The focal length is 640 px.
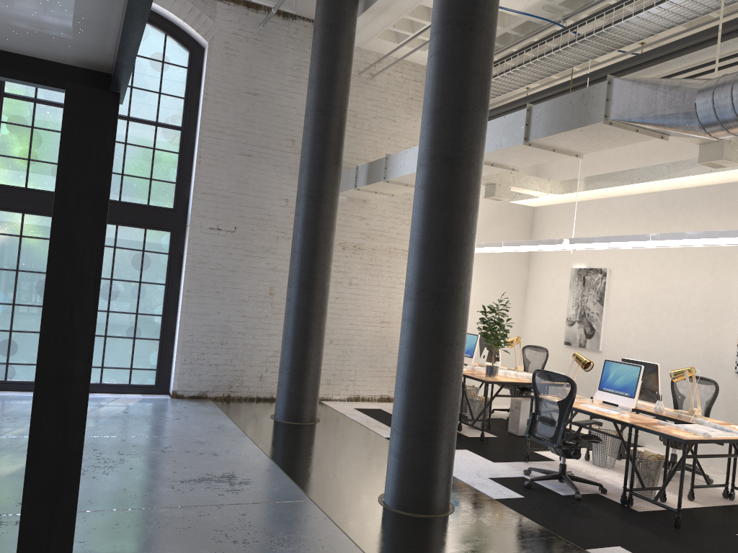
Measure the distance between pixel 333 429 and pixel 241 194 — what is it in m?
3.45

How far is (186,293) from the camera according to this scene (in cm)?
845

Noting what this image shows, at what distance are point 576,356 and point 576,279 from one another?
323 cm

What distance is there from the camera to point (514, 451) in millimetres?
7271

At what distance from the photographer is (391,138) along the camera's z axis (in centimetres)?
964

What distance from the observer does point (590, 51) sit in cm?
726

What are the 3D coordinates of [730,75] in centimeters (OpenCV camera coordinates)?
(216, -126, 381)

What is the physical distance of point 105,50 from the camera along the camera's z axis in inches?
75.5

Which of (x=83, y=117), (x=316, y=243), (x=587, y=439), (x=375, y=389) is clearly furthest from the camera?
(x=375, y=389)

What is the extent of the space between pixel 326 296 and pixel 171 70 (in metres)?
3.78

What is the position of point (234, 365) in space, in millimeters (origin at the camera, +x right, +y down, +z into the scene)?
(-1841, 1084, 8751)

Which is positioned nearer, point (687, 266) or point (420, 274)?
point (420, 274)

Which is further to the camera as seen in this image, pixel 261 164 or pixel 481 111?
pixel 261 164

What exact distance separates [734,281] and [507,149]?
371cm

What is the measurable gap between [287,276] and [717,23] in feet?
20.4

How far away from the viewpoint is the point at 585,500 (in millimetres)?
5657

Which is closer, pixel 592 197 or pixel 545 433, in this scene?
pixel 545 433

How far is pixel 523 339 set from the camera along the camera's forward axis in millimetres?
10717

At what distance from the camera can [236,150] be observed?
341 inches

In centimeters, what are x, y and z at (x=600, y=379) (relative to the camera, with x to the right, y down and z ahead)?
(235, 94, 648)

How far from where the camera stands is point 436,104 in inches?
195

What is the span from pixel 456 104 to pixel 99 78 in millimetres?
3241

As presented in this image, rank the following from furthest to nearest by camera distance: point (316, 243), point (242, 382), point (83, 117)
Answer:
point (242, 382) > point (316, 243) > point (83, 117)
